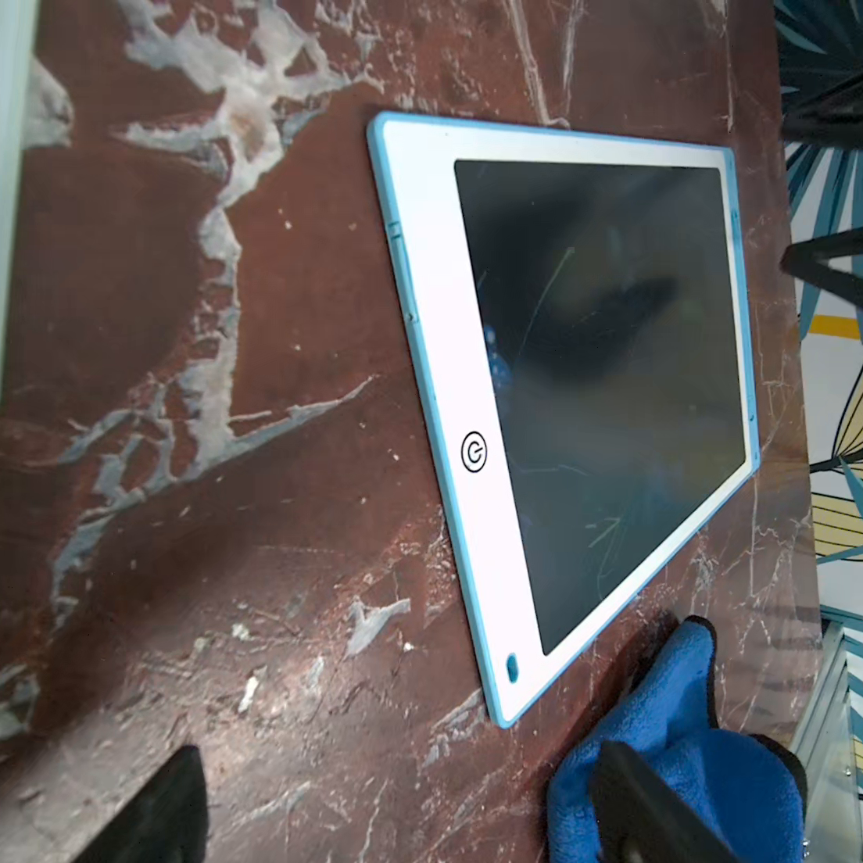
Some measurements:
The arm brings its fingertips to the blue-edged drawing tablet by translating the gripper 65 mm right, 68 mm up and 162 mm forward.
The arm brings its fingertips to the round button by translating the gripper 23 mm right, 14 mm up and 96 mm forward.
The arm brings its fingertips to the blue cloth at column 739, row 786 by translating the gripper 154 mm right, 143 mm down and 90 mm forward.
